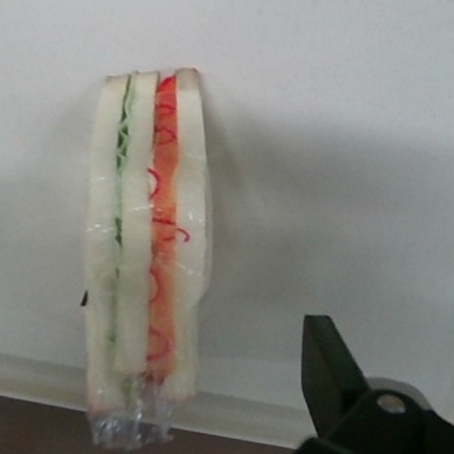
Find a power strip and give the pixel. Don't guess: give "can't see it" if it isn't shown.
can't see it
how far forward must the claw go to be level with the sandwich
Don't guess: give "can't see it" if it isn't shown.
0.044 m
